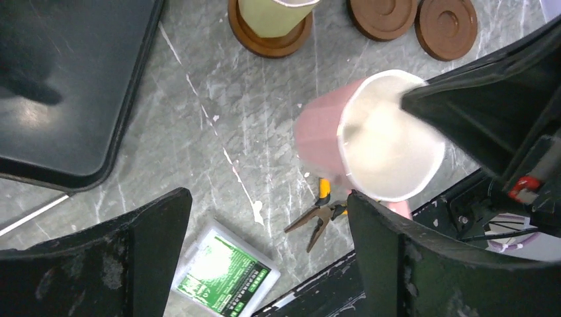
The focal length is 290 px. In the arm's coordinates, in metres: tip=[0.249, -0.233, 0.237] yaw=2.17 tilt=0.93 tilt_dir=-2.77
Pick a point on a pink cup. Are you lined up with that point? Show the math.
Pink cup: pixel (368, 148)
Where the gripper would land, going straight down: (225, 174)
Gap right in the picture ≈ 0.100 m
Gap up in the picture ≈ 0.029 m
Picture right, in the arm's axes = (cos(yaw), sin(yaw)) = (cos(2.17), sin(2.17)) = (-0.564, 0.826)
Picture up, in the arm's axes = (-sin(yaw), cos(yaw)) = (-0.826, -0.564)
Move = gap right × picture right + gap up × picture up = 0.100 × (-0.564, 0.826) + 0.029 × (-0.826, -0.564) = (-0.080, 0.066) m
Goal = tip + move = (0.249, -0.233) + (-0.080, 0.066) = (0.169, -0.167) m
Distance to move = √((-0.080)² + 0.066²) = 0.104 m
Lined up (within 0.02 m)? 0.104 ≥ 0.02, so no
